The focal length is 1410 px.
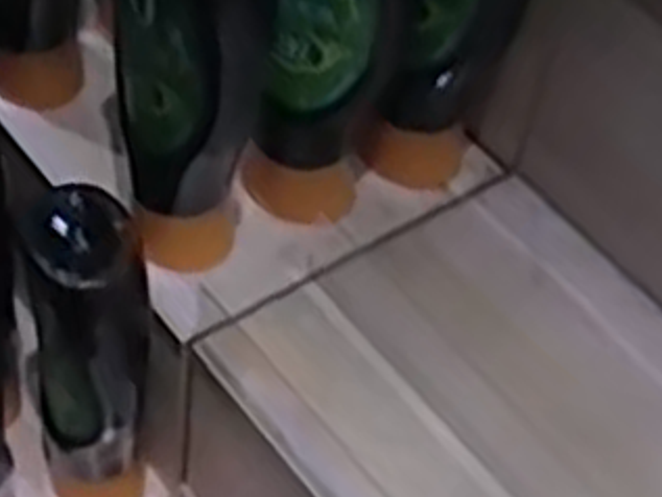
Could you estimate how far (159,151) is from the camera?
61.5cm

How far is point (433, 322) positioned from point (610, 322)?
0.083 meters

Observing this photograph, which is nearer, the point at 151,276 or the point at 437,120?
the point at 151,276

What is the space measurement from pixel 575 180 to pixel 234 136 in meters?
0.198

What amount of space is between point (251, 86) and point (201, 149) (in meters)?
0.038

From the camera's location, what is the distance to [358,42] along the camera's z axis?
23.89 inches

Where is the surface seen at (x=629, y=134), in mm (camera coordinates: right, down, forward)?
(143, -54, 700)

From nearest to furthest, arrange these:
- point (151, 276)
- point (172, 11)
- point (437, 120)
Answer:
point (172, 11) → point (151, 276) → point (437, 120)

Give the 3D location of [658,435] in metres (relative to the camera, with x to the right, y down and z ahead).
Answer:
(0.145, 0.083, 0.636)

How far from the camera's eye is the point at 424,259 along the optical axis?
0.688 m

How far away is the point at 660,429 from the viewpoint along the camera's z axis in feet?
2.092

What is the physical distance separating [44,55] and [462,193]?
231mm

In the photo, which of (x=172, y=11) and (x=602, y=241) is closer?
(x=172, y=11)

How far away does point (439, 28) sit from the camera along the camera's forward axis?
64.0cm

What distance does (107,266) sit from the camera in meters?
0.614

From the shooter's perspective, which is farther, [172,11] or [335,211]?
[335,211]

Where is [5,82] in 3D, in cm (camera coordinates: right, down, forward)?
(-17.2, -8.8, 73.8)

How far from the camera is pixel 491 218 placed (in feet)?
2.343

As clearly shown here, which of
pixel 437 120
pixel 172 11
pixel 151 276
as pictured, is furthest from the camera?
pixel 437 120

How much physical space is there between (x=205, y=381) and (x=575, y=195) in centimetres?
21.2

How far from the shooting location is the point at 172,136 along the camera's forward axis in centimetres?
59.8

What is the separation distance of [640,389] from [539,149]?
14.2cm

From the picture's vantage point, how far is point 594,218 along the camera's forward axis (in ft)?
2.369
